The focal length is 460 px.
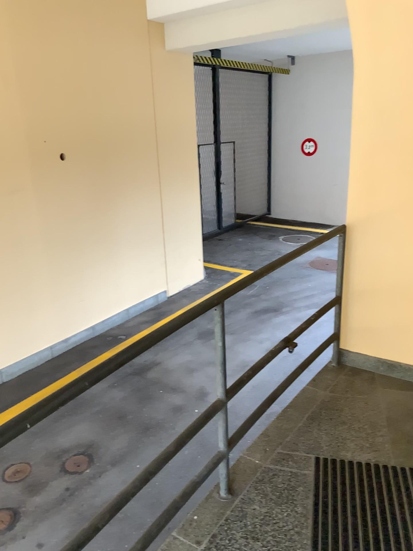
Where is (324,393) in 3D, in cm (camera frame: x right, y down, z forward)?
(71, 74, 272)

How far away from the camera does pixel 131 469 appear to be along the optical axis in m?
3.41

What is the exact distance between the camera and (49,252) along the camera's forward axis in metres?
4.98

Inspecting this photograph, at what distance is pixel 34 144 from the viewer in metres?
4.62

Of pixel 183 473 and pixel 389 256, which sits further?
pixel 183 473

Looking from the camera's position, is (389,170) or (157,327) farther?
(389,170)

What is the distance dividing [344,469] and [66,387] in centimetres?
152

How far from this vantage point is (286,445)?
2283 mm

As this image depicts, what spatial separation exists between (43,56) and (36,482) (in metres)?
3.89

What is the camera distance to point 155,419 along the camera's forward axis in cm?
398

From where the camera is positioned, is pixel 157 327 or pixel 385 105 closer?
pixel 157 327

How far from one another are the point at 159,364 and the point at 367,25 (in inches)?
145

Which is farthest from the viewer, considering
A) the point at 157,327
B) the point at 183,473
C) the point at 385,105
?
the point at 183,473

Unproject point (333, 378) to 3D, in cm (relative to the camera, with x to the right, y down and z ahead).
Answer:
(81, 69, 290)

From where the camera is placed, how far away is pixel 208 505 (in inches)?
76.1

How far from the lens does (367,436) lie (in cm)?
232

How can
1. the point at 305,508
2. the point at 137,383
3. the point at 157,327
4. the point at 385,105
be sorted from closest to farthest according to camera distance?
the point at 157,327
the point at 305,508
the point at 385,105
the point at 137,383

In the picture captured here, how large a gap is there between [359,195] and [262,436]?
4.83 ft

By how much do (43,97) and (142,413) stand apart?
10.7 ft

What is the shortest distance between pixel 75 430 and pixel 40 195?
240 cm

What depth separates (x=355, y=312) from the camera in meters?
2.91

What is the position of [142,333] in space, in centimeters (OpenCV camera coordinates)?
(-19, 19, 139)

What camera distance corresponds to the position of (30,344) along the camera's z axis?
16.2 feet
